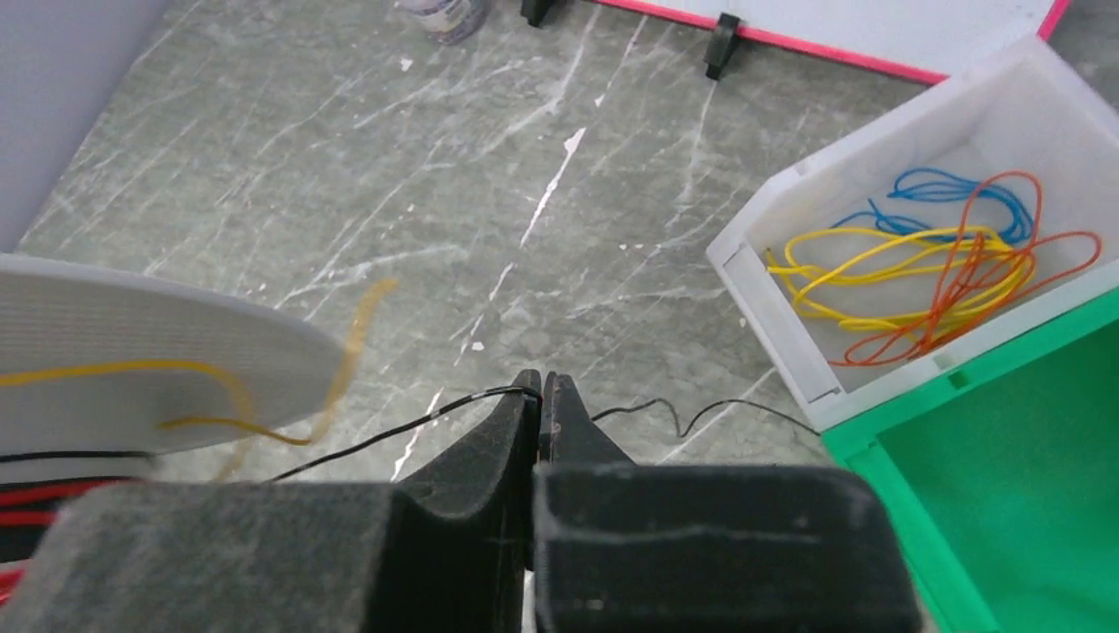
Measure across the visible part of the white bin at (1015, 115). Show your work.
True size ≈ 12.0 cm
Edges: (878, 120), (997, 344)
Apparent size = sqrt((997 - 878)^2 + (344 - 120)^2) = 254 px
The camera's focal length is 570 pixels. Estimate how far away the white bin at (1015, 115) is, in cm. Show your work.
Distance from the camera = focal length * true size / apparent size = 570 * 12.0 / 254 = 26.9 cm
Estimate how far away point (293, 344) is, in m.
0.17
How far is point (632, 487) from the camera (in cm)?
3.3
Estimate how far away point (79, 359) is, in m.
0.14
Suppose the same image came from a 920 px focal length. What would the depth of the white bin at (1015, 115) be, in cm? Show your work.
Distance from the camera = focal length * true size / apparent size = 920 * 12.0 / 254 = 43.5 cm
